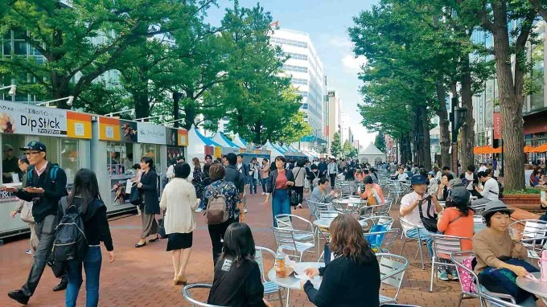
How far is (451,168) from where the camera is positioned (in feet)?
65.5

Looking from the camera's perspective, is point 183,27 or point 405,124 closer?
point 183,27

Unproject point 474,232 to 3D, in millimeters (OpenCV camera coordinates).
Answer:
(2983, 1178, 7543)

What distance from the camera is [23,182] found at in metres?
6.13

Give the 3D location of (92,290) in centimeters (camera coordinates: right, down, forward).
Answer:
(-172, 130, 482)

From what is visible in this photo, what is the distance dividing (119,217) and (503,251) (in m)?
12.3

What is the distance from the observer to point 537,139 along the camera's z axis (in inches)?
1309

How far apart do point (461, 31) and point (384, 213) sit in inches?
380

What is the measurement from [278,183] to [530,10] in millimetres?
9465

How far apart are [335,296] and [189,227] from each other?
3.93m

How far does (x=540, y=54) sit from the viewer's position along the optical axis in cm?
2988

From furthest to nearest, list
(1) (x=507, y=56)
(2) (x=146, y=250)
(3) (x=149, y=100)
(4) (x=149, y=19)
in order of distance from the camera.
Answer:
1. (3) (x=149, y=100)
2. (4) (x=149, y=19)
3. (1) (x=507, y=56)
4. (2) (x=146, y=250)

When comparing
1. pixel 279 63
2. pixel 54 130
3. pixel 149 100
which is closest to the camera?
pixel 54 130

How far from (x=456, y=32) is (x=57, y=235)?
16.3 metres

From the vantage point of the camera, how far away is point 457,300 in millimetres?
6152

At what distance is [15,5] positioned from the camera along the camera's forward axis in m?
17.6

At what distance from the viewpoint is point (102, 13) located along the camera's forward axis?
55.6 feet

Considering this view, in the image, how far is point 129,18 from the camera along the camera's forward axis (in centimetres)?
1848

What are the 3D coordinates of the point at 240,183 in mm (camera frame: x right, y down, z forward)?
(-587, 543, 9141)

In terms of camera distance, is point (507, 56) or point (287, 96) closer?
point (507, 56)

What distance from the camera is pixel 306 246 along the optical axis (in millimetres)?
7203

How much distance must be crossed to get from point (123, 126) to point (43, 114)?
3.86 m
